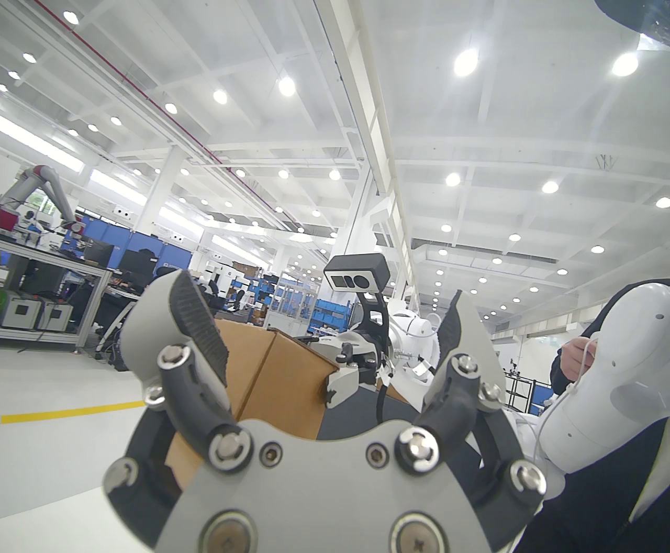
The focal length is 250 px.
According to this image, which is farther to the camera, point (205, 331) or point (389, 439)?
point (205, 331)

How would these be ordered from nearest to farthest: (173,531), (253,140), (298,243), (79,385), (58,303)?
(173,531) < (79,385) < (58,303) < (253,140) < (298,243)

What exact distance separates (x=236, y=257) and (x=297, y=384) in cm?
668.8

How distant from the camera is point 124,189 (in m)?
6.214

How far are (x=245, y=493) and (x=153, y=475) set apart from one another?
0.104 feet

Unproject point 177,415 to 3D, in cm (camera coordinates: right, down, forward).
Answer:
(-4.2, 3.7, 6.7)

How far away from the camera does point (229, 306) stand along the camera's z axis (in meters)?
4.753

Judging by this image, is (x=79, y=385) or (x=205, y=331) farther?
(x=79, y=385)

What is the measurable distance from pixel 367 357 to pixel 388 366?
0.051 meters

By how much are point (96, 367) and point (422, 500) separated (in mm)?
3194

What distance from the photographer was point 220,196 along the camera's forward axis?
6493mm

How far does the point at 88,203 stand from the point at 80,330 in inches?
215.22

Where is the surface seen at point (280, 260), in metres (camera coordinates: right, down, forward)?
(-1.194, -0.516, 6.482)

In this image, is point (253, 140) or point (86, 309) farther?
point (253, 140)

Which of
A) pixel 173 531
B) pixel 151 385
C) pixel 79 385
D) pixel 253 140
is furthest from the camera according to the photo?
pixel 253 140

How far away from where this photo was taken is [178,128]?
16.536ft

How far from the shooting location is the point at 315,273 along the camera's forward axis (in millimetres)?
6565

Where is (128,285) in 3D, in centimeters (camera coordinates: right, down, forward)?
(-218.5, 5.6, 266.8)

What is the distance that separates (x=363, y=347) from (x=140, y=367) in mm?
199

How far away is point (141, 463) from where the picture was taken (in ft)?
0.212

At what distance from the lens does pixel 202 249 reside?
20.835 feet

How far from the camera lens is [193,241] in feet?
20.764

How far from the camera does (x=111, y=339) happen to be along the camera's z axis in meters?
2.517
